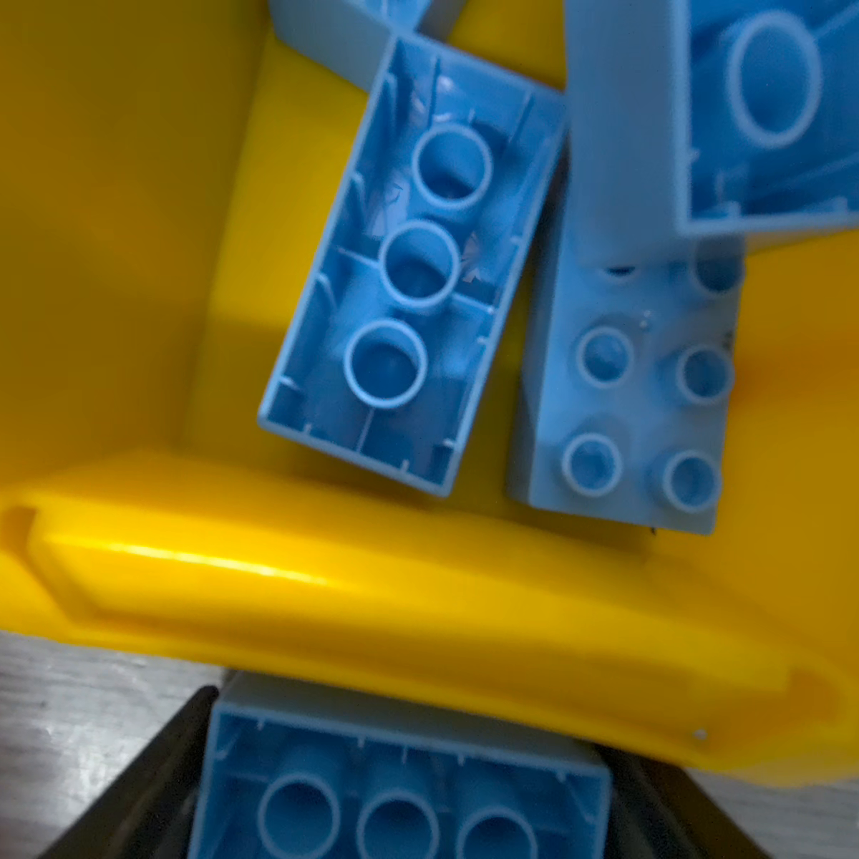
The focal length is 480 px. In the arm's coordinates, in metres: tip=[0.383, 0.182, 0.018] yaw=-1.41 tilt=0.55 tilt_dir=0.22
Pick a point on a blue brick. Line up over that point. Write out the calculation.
Blue brick: at (341, 774)
Where the gripper would land: (400, 708)
Offset right in the picture: about -0.008 m
Offset up in the picture: about 0.001 m
Picture right, in the arm's axes = (cos(yaw), sin(yaw)) = (cos(-1.41), sin(-1.41)) = (0.160, -0.987)
Picture up, in the arm's axes = (-sin(yaw), cos(yaw)) = (0.987, 0.160)
Move = offset right * picture right + offset up * picture up = -0.008 * (0.160, -0.987) + 0.001 * (0.987, 0.160) = (0.000, 0.008) m
Goal = tip + move = (0.383, 0.182) + (0.000, 0.008) = (0.383, 0.190) m
Length of the move = sqrt(0.000^2 + 0.008^2) = 0.008 m
Lined up before the move (within 0.02 m)? 0.008 < 0.02, so yes
